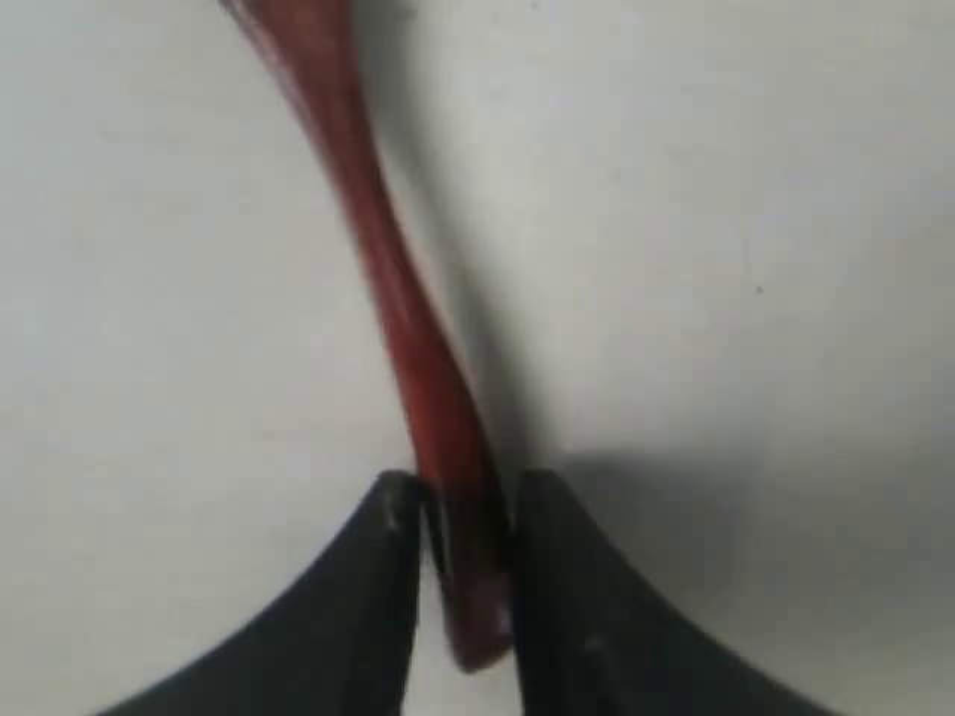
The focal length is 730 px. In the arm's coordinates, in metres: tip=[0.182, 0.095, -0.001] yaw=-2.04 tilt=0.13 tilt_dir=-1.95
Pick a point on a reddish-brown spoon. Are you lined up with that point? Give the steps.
Reddish-brown spoon: at (303, 36)
Going straight down, the gripper lands at: (471, 522)
Error right in the image ≈ -0.025 m
Error up in the image ≈ 0.073 m
Image right, in the arm's axes = (cos(yaw), sin(yaw)) = (cos(-2.04), sin(-2.04)) = (-0.452, -0.892)
Image up, in the arm's axes = (-sin(yaw), cos(yaw)) = (0.892, -0.452)
Move = error right * image right + error up * image up = -0.025 * (-0.452, -0.892) + 0.073 * (0.892, -0.452) = (0.076, -0.011) m
Target = tip + move = (0.182, 0.095) + (0.076, -0.011) = (0.258, 0.084) m
Distance to move = sqrt(0.076^2 + (-0.011)^2) = 0.077 m
Lined up (within 0.02 m)? 0.077 >= 0.02, so no
